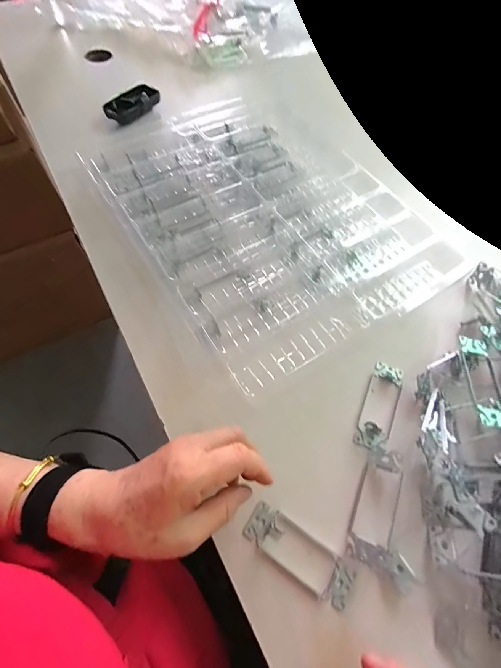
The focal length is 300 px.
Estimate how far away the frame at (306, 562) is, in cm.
27.9
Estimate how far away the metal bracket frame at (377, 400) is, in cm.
34.4
